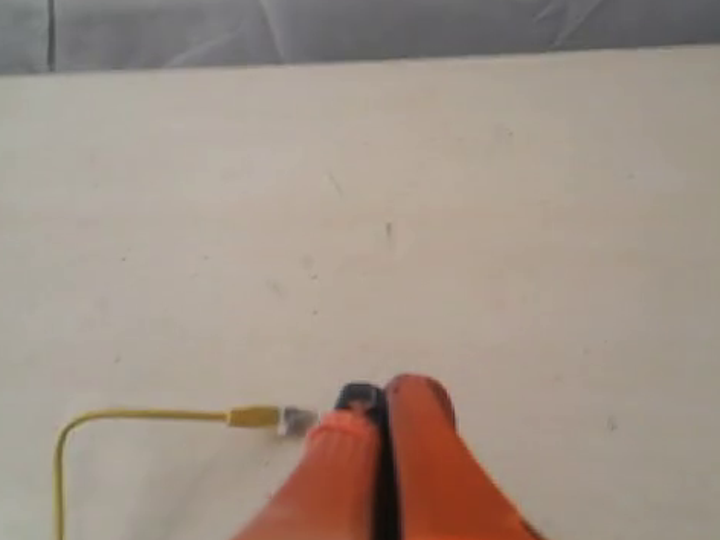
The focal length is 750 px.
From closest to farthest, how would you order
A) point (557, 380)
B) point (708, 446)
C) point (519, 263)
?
point (708, 446) → point (557, 380) → point (519, 263)

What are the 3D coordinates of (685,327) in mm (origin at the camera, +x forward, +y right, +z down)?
(428, 187, 33)

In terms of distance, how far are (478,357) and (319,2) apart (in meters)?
0.37

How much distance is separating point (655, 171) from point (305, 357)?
26.6 centimetres

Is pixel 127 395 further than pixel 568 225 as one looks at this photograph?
No

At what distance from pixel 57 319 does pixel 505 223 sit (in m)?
0.29

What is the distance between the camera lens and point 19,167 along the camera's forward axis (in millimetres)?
589

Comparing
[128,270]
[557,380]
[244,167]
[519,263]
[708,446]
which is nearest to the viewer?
[708,446]

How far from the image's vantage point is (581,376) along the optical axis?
0.42 m

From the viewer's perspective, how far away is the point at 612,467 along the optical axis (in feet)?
1.27

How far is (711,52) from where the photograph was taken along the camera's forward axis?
1.853ft

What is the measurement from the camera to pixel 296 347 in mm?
454

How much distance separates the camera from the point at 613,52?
1.903 feet

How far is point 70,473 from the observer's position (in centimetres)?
42.3

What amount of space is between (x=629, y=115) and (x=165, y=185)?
13.47 inches

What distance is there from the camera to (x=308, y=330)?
0.46 m

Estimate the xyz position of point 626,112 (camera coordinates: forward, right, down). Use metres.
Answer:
(0.538, 0.194, -0.115)

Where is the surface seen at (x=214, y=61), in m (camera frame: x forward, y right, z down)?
(0.721, -0.139, -0.200)

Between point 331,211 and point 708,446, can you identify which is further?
point 331,211

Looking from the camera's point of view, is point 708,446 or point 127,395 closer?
point 708,446

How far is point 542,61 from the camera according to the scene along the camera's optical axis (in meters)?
0.58

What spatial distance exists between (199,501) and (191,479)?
1.3 cm

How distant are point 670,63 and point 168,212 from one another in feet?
1.29
